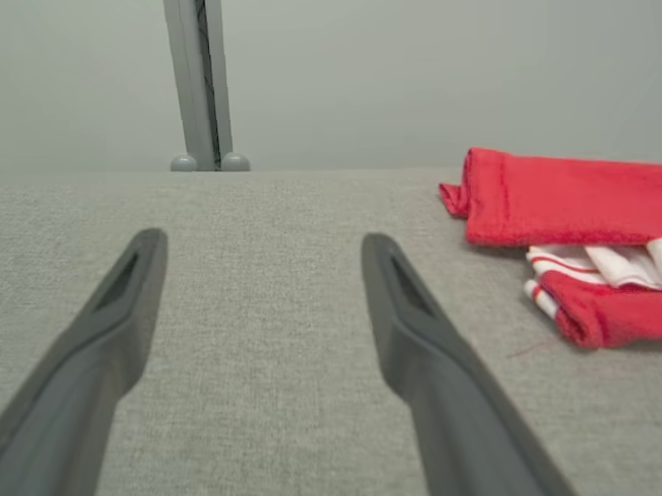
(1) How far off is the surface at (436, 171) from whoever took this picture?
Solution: I'd say 376 mm.
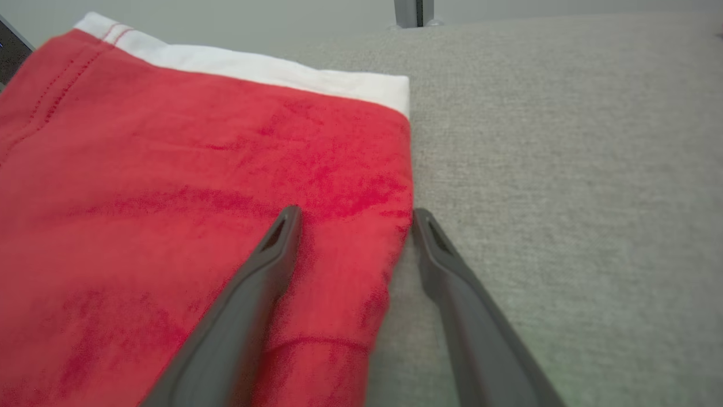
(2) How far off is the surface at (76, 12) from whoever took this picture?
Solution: I'd say 561 mm.
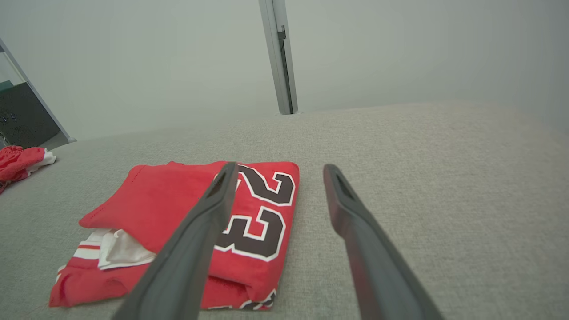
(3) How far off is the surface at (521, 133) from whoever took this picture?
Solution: I'd say 262 mm.
